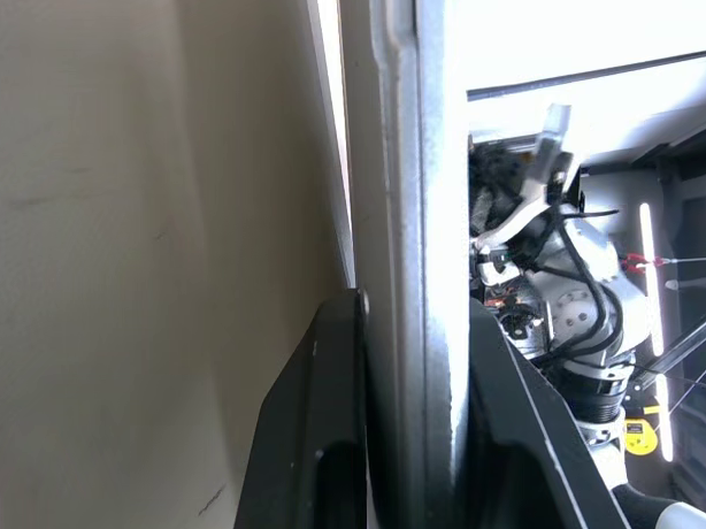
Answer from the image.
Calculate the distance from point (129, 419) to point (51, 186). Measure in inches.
around 1.8in
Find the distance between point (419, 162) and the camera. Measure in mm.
around 57mm
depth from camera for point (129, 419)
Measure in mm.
around 87mm
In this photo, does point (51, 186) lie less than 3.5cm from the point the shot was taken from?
no
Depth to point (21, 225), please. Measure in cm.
around 7.6cm
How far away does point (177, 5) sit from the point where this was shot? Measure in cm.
around 10.9cm
